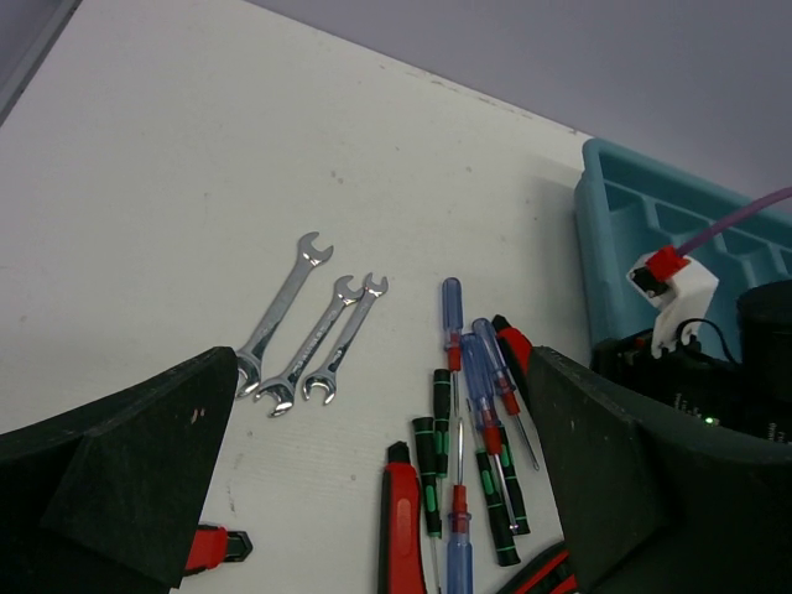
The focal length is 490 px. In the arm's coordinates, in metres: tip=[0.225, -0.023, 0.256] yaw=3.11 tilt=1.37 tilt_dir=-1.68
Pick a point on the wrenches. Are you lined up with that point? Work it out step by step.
Wrenches: pixel (311, 335)
Going straight down, the gripper lands at: (269, 473)
Gap right in the picture ≈ 0.023 m
Gap up in the picture ≈ 0.120 m
Picture right, in the arm's axes = (cos(yaw), sin(yaw)) = (cos(3.11), sin(3.11)) = (-1.000, 0.032)
Picture up, in the arm's axes = (-sin(yaw), cos(yaw)) = (-0.032, -1.000)
Move = gap right * picture right + gap up * picture up = 0.023 * (-1.000, 0.032) + 0.120 * (-0.032, -1.000) = (-0.027, -0.119) m
Goal = tip + move = (0.225, -0.023) + (-0.027, -0.119) = (0.198, -0.142) m
Distance to move = sqrt((-0.027)^2 + (-0.119)^2) = 0.122 m
Lined up (within 0.02 m)? 0.122 >= 0.02, so no
